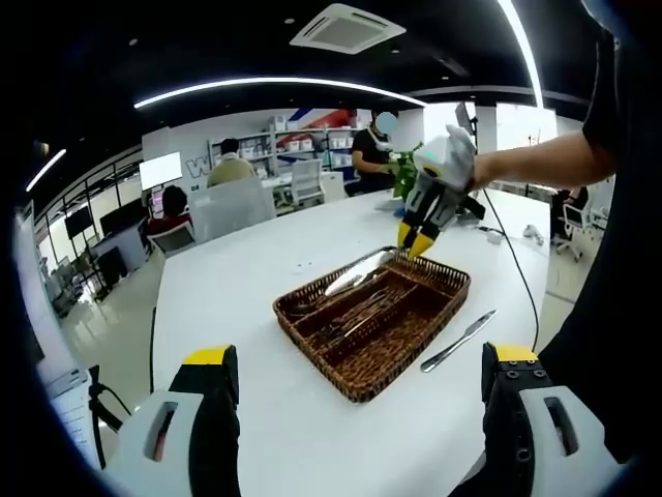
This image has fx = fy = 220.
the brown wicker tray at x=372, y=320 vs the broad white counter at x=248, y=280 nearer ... the brown wicker tray
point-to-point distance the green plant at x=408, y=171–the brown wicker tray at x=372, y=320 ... 667 mm
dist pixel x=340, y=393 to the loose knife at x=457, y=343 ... 220 mm
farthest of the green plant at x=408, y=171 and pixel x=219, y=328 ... the green plant at x=408, y=171
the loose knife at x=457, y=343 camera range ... 335 mm
